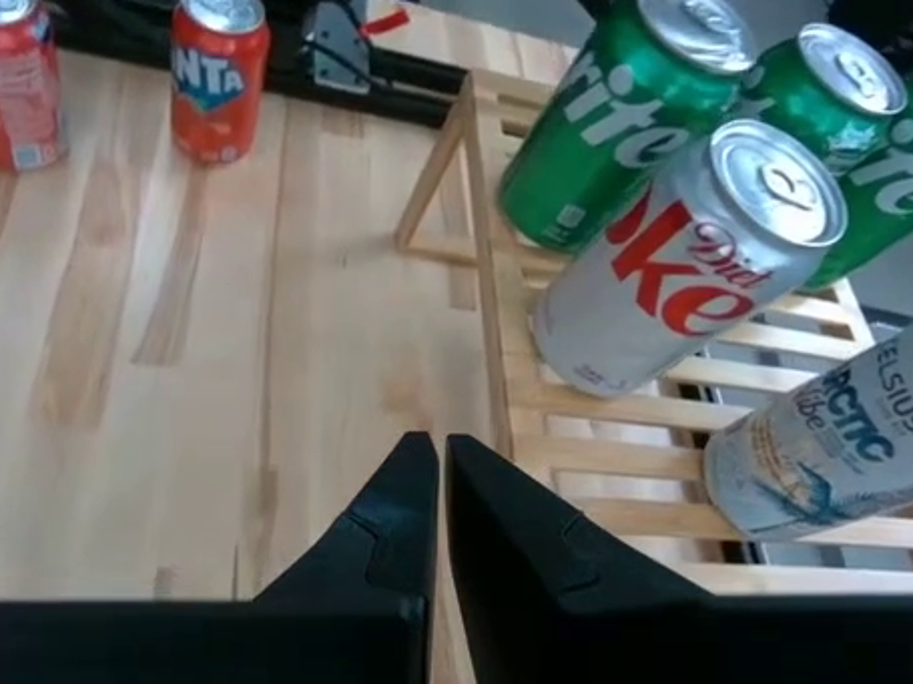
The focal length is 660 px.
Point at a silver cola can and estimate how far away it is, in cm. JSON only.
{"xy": [727, 231], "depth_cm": 21.2}
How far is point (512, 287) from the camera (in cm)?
32.8
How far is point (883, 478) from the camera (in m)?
0.231
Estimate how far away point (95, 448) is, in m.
0.394
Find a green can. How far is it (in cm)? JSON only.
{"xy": [647, 93], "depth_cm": 25.5}
